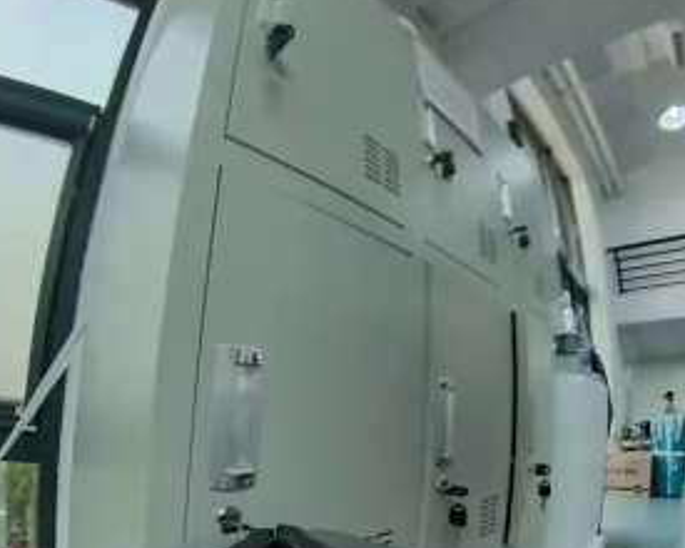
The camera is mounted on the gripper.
(1) camera to pixel (559, 546) distance pls
In inches, please.
Solution: 28.5 inches
(2) camera to pixel (195, 404) distance pls
In inches, please.
Solution: 9.2 inches
(3) camera to pixel (606, 349) distance pls
In inches, please.
Solution: 183.9 inches
(4) camera to pixel (514, 230) distance pls
In inches, please.
Solution: 29.7 inches
